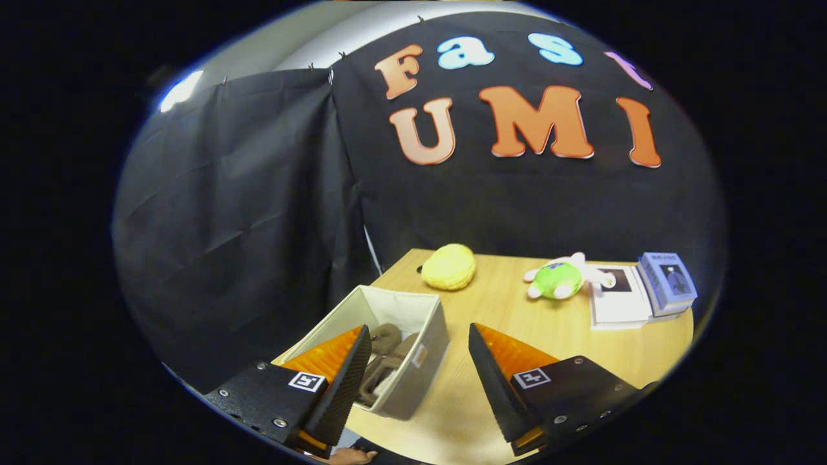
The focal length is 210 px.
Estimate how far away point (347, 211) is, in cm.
105.8
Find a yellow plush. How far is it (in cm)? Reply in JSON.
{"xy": [449, 267], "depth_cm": 58.7}
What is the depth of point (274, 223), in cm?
79.3
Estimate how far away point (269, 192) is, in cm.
77.2
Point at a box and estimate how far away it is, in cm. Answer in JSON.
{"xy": [371, 307], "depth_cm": 44.3}
